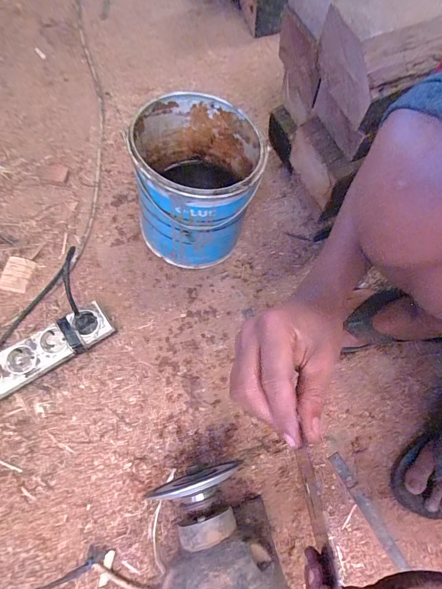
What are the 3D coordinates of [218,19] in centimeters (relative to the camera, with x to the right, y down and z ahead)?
(0.2, -68.5, 90.1)

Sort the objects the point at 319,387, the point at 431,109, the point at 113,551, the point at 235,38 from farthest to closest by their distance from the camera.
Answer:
1. the point at 235,38
2. the point at 113,551
3. the point at 319,387
4. the point at 431,109

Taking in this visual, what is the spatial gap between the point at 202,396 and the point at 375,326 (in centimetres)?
30.8

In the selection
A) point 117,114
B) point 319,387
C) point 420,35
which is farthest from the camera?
point 117,114

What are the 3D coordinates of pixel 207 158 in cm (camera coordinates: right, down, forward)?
(-2.0, -24.2, 62.7)

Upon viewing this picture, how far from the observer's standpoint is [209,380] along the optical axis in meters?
0.56

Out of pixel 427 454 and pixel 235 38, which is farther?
pixel 235 38

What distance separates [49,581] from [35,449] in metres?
0.18

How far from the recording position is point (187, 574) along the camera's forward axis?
0.32m

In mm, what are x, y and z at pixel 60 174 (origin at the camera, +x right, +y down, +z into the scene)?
(-324, -241, 731)

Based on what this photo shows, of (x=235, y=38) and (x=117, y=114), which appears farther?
(x=235, y=38)

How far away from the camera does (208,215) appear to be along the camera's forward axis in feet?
1.59

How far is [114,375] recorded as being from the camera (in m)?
0.57

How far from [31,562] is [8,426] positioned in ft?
0.67

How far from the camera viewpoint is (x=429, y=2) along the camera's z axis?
397mm

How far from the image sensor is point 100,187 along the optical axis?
0.71m

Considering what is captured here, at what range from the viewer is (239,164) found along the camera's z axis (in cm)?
58.0

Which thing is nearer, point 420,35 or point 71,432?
point 420,35

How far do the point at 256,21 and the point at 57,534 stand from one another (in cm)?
114.4

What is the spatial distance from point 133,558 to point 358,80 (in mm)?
703

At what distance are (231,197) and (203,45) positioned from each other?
0.62 meters

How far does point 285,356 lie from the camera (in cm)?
22.0

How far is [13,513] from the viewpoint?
50.2 centimetres
